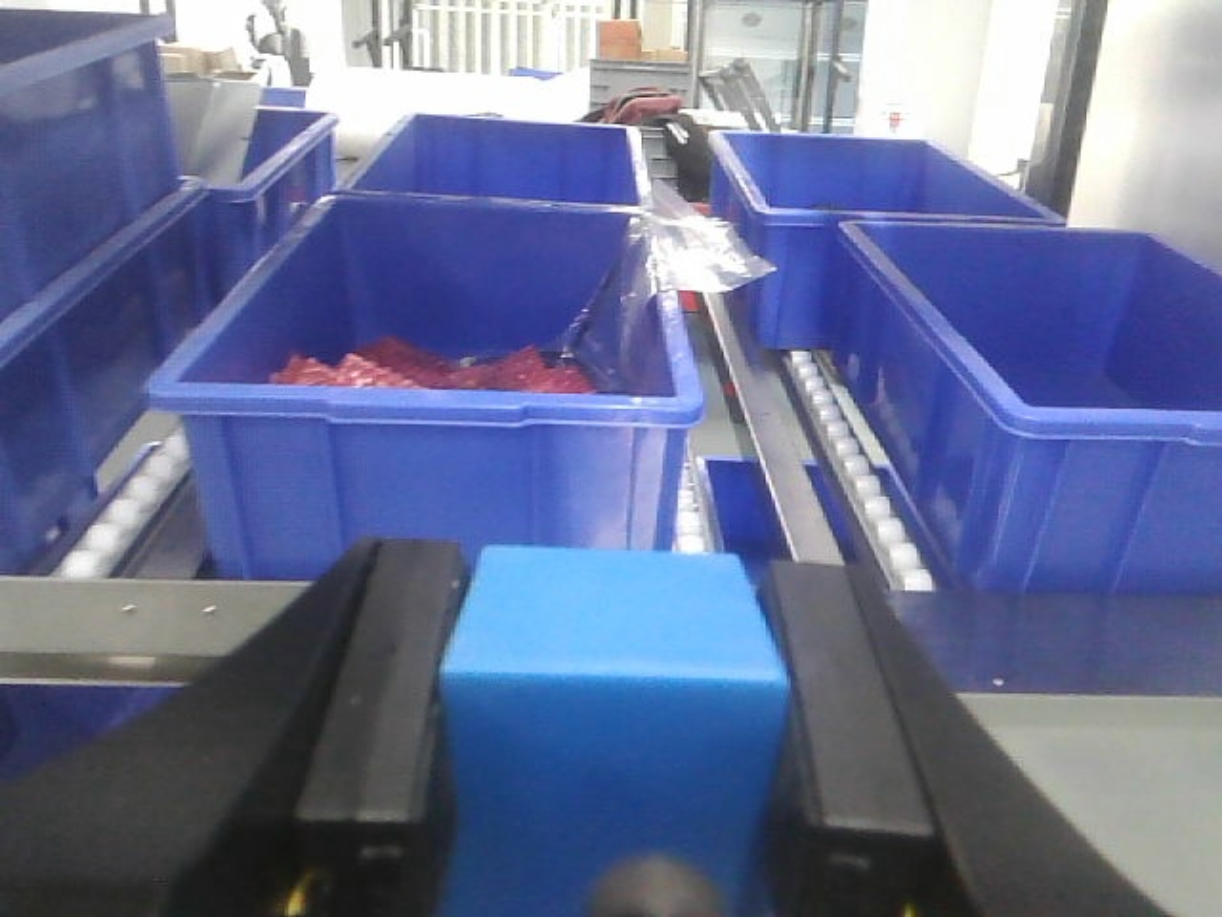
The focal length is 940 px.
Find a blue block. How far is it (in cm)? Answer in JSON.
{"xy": [617, 688], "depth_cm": 9.1}
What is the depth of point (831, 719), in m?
0.087
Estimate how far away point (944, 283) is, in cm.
103.4
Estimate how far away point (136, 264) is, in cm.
82.4
